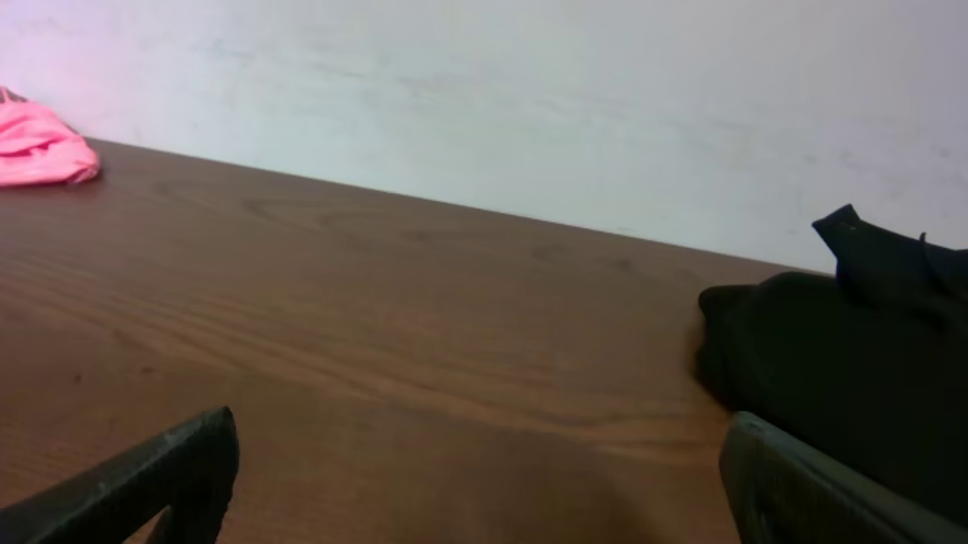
required lateral move for the black garment seen at (835, 354)	Right.
end effector to the black garment seen at (835, 354) axial	17.1 cm.
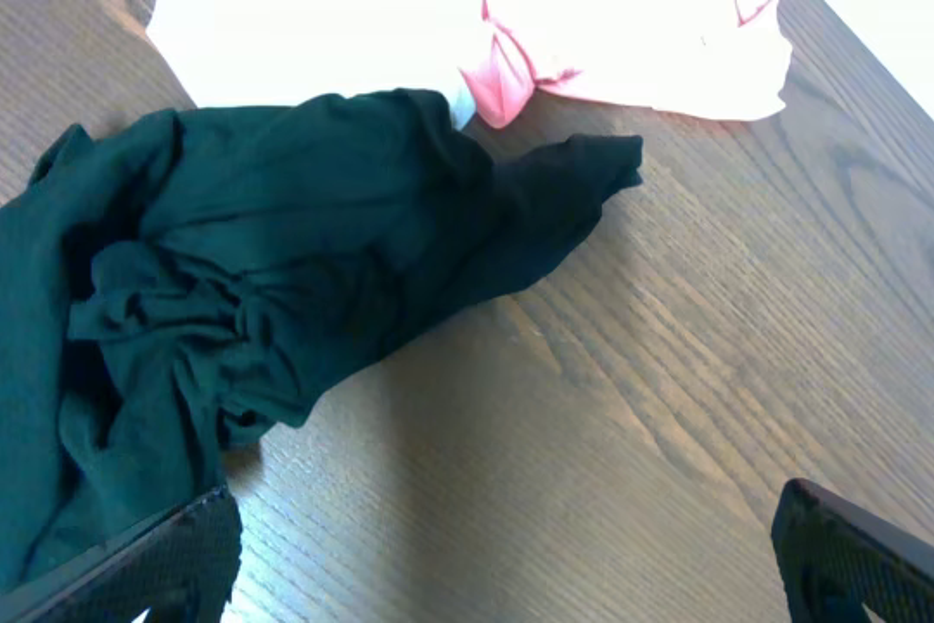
required lateral move for the pink garment seen at (689, 57)	Right.
end effector to the pink garment seen at (689, 57) axial	29.8 cm.
